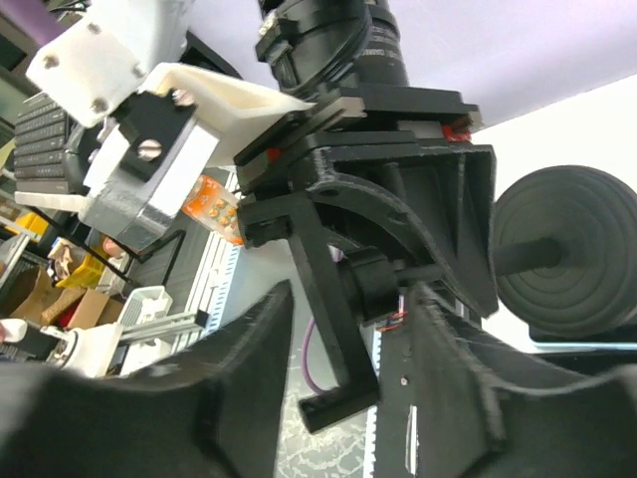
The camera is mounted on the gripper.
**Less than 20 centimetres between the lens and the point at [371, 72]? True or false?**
true

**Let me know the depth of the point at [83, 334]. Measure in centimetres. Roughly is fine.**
94

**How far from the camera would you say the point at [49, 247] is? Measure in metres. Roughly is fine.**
3.01

